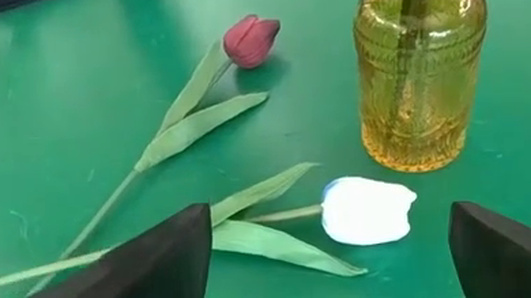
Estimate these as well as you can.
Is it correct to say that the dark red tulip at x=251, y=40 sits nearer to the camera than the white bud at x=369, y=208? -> No.
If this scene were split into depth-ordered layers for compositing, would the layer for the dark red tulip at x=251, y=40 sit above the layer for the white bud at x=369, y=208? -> No.
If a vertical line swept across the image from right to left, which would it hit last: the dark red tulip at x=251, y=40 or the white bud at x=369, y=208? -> The dark red tulip.
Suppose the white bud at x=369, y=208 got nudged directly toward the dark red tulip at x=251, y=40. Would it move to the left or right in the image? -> Left.
